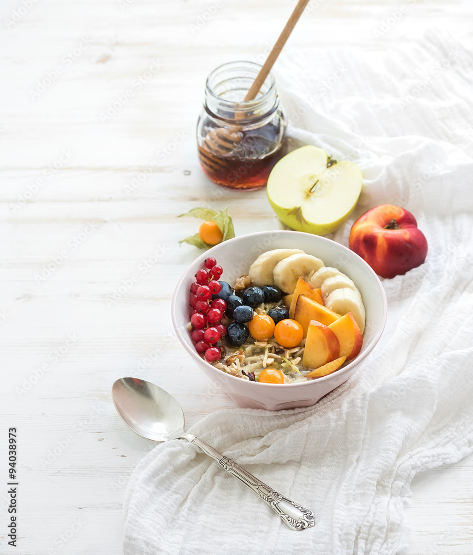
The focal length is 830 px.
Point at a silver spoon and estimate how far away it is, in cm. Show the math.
Position in the image: (170, 426)
Opposite edges: (113, 384), (311, 526)
Size in the image = √((311 − 113)² + (526 − 384)²) = 244 px
Actual size ≈ 16.8 cm
Distance from the camera = focal length × actual size / size in the image = 830 × 16.8 / 244 = 57.1 cm
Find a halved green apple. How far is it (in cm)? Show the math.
Position in the image: (313, 190)
Opposite edges: (268, 186), (359, 195)
Size in the image = √((359 − 268)² + (195 − 186)²) = 91 px
Actual size ≈ 7.6 cm
Distance from the camera = focal length × actual size / size in the image = 830 × 7.6 / 91 = 69.3 cm
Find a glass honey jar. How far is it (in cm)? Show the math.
Position in the image: (239, 127)
Opposite edges: (239, 61), (239, 188)
Size in the image = 188 − 61 = 127 px
Actual size ≈ 10.9 cm
Distance from the camera = focal length × actual size / size in the image = 830 × 10.9 / 127 = 71.2 cm
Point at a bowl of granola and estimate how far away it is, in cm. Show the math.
Position in the image: (278, 317)
Opposite edges: (173, 321), (385, 314)
Size in the image = √((385 − 173)² + (321 − 314)²) = 212 px
Actual size ≈ 14.7 cm
Distance from the camera = focal length × actual size / size in the image = 830 × 14.7 / 212 = 57.6 cm
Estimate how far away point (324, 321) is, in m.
0.568
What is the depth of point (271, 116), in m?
0.718
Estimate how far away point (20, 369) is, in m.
0.619
